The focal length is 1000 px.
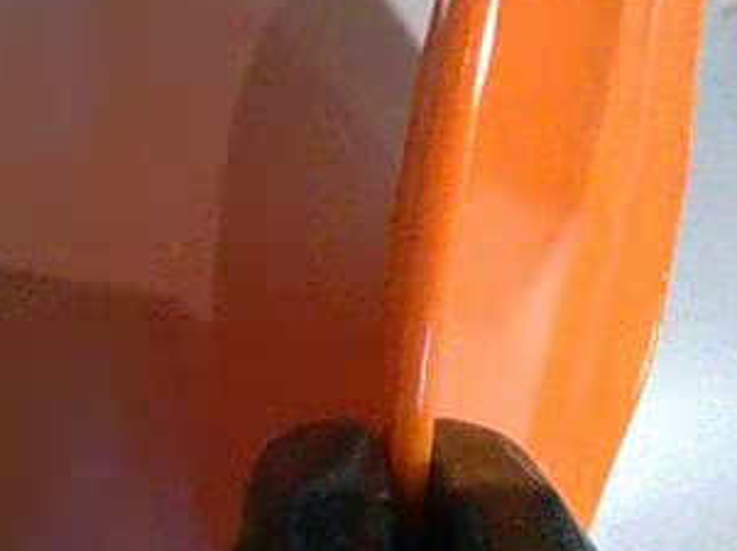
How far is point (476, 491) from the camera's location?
77mm

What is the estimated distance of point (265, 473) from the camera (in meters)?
0.08

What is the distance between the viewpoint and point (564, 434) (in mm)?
212

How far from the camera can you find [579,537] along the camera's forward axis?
0.07m

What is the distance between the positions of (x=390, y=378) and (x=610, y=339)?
14.9cm

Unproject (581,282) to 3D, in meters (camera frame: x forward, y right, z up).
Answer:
(0.212, 0.044, -0.002)

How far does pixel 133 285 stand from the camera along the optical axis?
14.1 centimetres

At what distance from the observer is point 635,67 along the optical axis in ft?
0.69

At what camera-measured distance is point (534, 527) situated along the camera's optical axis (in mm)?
73

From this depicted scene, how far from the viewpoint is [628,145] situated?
215 millimetres

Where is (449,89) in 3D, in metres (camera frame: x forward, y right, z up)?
(0.080, 0.006, 0.014)

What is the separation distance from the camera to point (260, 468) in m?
0.08

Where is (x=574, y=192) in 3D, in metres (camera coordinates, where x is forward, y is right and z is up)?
(0.202, 0.040, 0.016)
